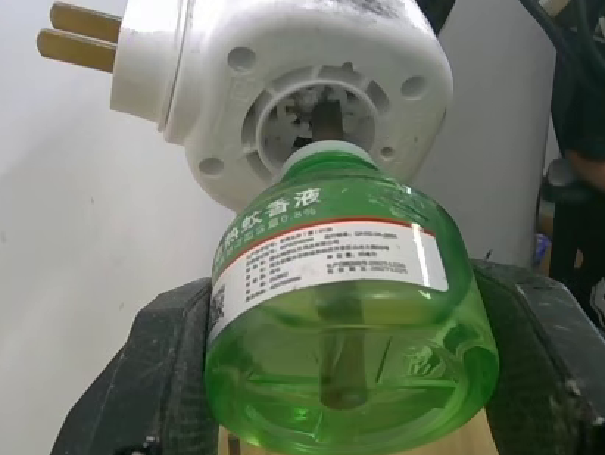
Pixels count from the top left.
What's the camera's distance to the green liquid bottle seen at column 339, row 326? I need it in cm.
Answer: It's 7.2 centimeters away.
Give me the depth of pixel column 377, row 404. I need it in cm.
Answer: Close to 8.3 centimeters.
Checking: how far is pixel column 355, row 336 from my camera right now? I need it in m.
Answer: About 0.073 meters.
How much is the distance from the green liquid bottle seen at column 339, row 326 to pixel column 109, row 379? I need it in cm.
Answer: approx 2.9 centimeters
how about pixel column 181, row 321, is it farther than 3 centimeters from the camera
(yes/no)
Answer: Yes
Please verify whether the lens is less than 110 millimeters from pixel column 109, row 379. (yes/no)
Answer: Yes
